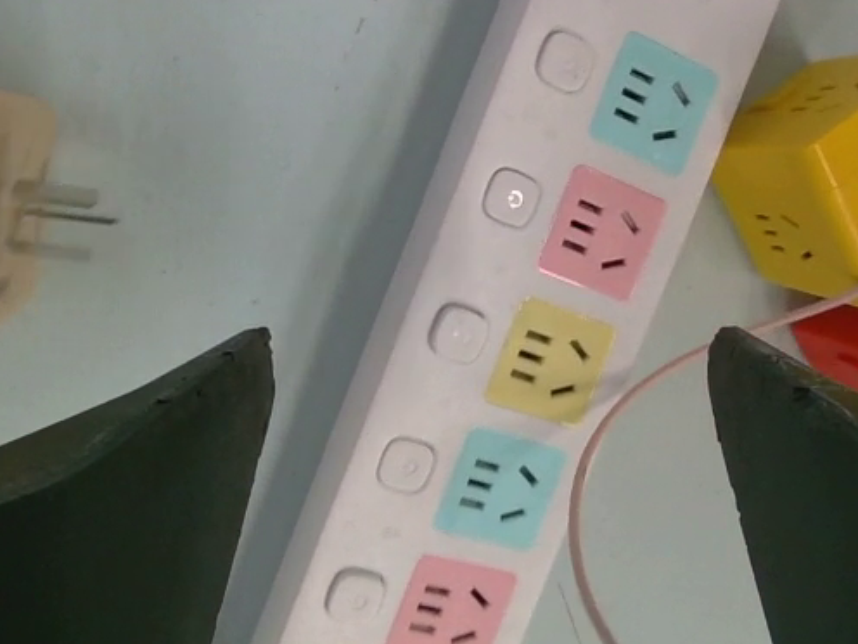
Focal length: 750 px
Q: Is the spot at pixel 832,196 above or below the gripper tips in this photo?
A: above
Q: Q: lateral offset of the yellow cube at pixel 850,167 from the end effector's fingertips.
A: right: 10.4 centimetres
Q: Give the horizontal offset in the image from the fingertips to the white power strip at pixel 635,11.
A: right: 4.3 centimetres
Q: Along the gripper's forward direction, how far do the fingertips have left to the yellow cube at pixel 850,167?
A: 7.6 centimetres
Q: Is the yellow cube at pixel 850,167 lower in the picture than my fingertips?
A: no
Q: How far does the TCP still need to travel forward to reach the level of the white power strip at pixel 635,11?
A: 11.5 centimetres
